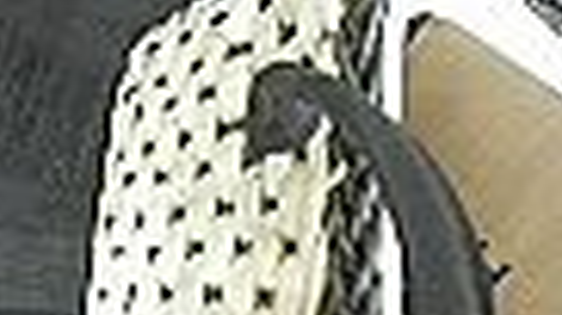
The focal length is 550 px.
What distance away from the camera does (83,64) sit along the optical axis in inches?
26.85

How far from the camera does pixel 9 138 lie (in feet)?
2.125

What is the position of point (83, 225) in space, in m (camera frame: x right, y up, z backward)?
(-0.247, -0.086, -0.703)

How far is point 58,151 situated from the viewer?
678 mm

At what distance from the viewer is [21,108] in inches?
25.60

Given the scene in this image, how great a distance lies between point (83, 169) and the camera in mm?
696

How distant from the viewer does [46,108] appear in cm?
66.4

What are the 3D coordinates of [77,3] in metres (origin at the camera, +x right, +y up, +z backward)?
(-0.240, 0.182, -0.671)

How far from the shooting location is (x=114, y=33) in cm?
69.9

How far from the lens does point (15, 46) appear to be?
640 mm

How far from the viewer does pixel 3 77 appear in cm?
63.7
